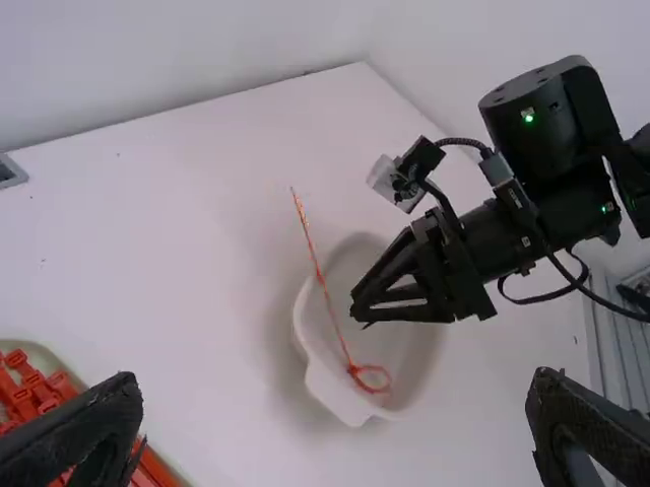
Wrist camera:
- By how much should the gripper move forward to bring its tips level with the white bowl at (306,336)?
Options: 182 mm | 94 mm
- 182 mm
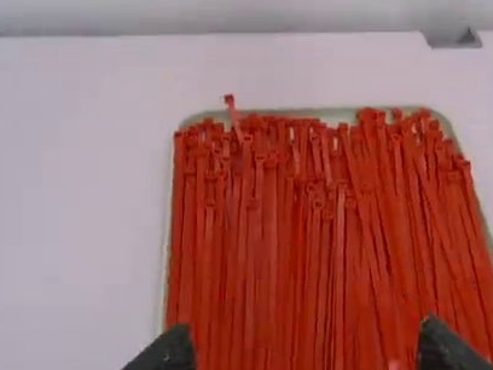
- By how much should the gripper move forward to bring its tips level with the pale rectangular tray at (164,276)?
Options: 214 mm | 103 mm
- 214 mm
